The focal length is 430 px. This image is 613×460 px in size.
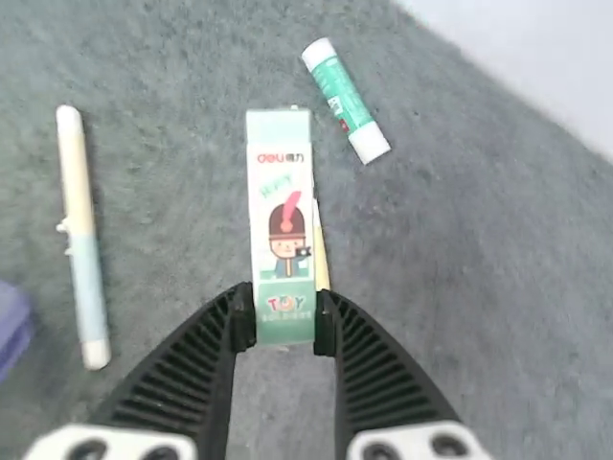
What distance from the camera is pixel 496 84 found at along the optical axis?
315 millimetres

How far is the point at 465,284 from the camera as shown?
293 millimetres

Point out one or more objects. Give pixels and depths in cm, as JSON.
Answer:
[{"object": "glue stick", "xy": [345, 98], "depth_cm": 28.2}, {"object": "eraser", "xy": [279, 220], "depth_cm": 12.6}]

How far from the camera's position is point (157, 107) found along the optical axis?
269 mm

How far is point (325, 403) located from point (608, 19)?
285 mm

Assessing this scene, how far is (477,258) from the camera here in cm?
29.7

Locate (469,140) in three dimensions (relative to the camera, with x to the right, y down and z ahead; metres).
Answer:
(0.118, -0.060, 0.307)

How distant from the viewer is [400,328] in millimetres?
281

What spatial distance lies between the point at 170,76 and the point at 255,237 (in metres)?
0.189

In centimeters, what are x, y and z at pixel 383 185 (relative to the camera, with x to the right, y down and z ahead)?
(5.5, -2.7, 29.1)

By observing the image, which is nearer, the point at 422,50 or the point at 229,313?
the point at 229,313

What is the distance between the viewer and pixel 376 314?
0.915 feet

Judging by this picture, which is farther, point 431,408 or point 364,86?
point 364,86

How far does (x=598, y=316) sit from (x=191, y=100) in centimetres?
31.7

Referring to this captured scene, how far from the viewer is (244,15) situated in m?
0.286

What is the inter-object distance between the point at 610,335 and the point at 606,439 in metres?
0.072

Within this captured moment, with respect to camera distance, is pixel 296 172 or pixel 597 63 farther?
pixel 597 63

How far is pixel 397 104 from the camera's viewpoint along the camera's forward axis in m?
0.300
